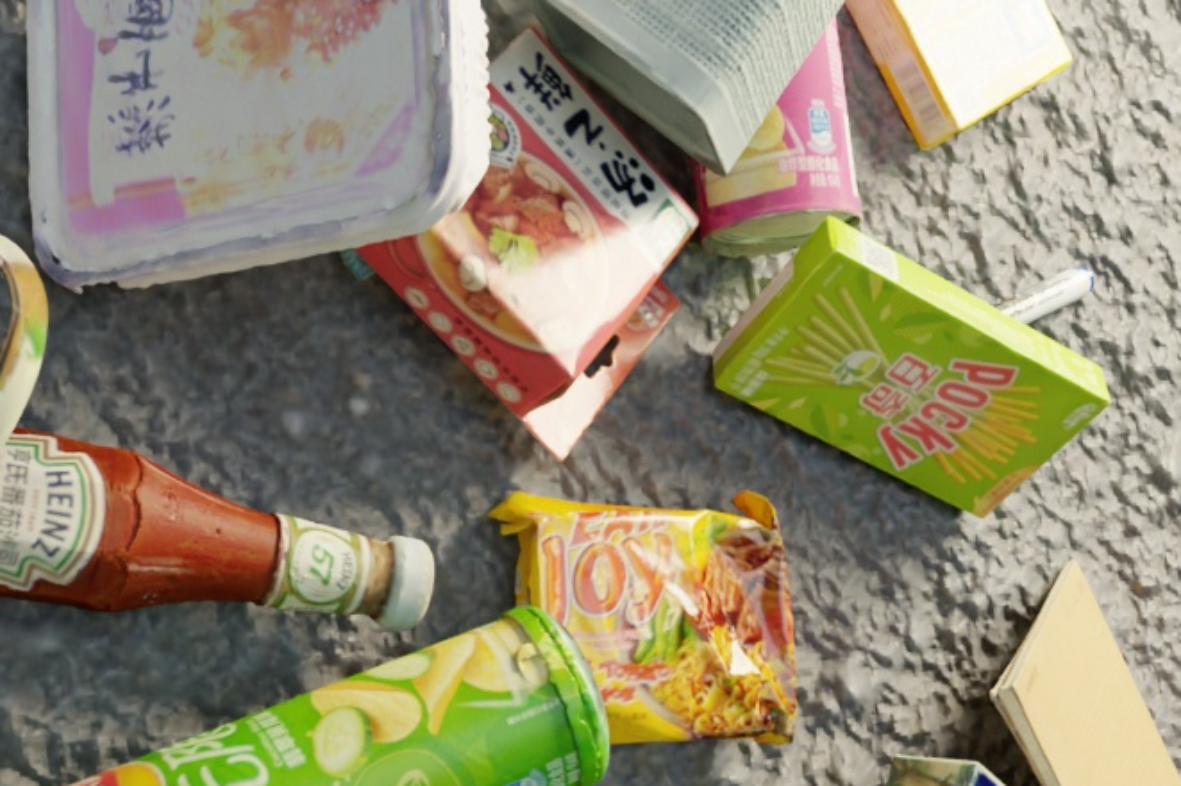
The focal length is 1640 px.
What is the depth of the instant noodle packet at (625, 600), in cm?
66.4
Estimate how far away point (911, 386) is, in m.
0.70
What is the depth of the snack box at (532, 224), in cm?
63.7
